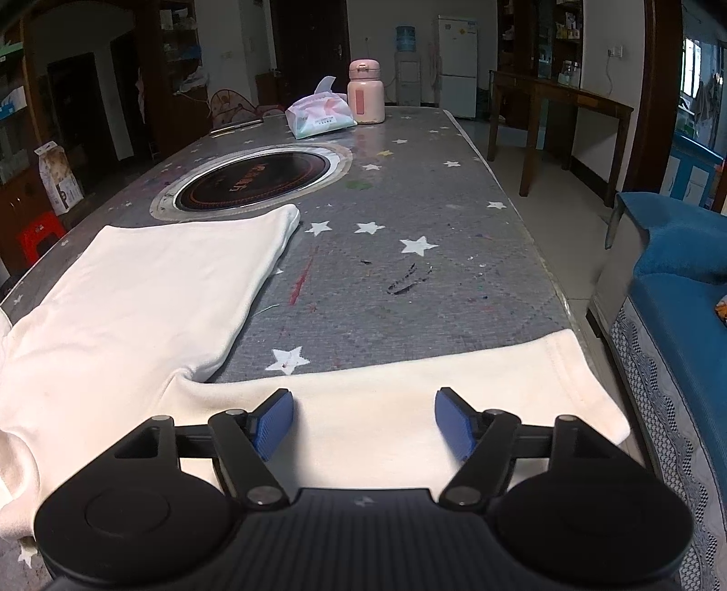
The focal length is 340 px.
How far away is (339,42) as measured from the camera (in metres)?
3.506

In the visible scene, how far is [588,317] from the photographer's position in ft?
3.597

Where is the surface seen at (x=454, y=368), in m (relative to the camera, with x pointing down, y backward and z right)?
(0.028, -0.173, 0.048)

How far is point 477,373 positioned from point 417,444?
5.1 cm

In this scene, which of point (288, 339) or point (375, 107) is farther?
point (375, 107)

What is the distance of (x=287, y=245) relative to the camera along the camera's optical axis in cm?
28.9

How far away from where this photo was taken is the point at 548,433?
8.2cm

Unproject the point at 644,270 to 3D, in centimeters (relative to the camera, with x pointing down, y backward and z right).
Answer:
(-12.6, -71.4, 80.7)

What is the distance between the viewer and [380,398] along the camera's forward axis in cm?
16.4

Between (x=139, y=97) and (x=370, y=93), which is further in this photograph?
(x=139, y=97)

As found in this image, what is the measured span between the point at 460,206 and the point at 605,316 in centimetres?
95.3

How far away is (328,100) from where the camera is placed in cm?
57.8

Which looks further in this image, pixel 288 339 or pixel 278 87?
pixel 278 87

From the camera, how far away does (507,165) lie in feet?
7.822

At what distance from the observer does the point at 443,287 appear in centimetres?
23.5

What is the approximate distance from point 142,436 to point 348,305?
16.6 centimetres

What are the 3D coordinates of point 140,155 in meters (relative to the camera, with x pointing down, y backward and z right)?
(-2.151, -3.465, -3.010)

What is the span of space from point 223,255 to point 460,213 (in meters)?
0.228

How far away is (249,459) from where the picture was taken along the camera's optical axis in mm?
68

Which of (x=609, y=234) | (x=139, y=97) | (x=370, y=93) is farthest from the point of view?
(x=139, y=97)

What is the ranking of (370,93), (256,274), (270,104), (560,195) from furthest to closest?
(270,104), (560,195), (370,93), (256,274)

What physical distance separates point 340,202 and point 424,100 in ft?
14.690

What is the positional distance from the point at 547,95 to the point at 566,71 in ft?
2.489
